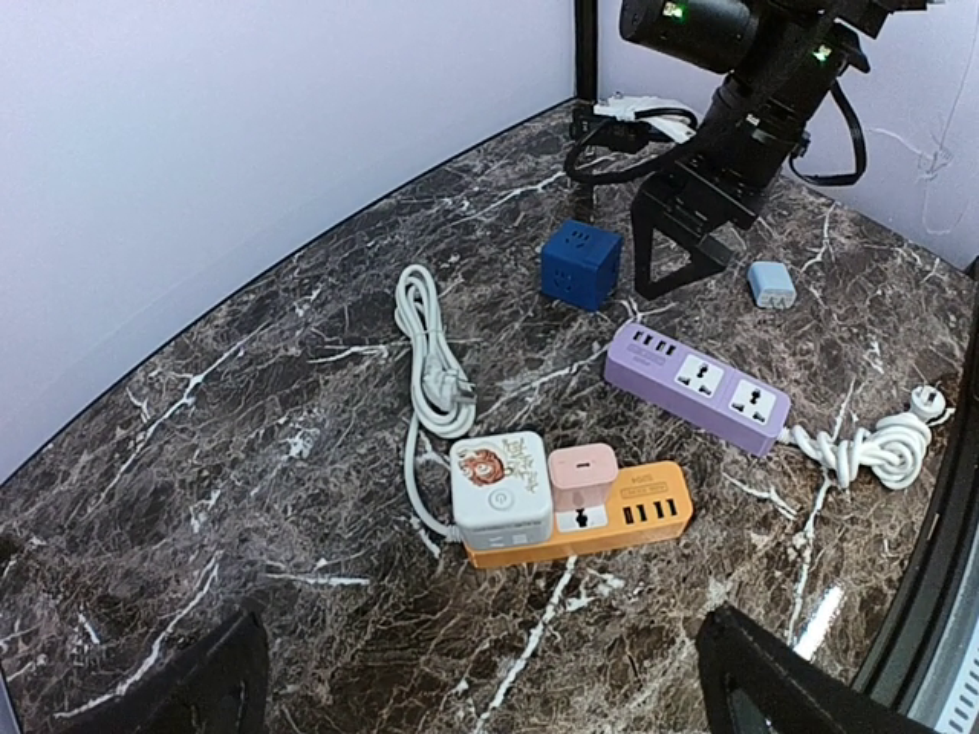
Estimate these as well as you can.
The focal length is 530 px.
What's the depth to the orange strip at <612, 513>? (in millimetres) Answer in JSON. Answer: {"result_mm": 337}
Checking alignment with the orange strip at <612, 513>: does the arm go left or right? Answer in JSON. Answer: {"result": "right"}
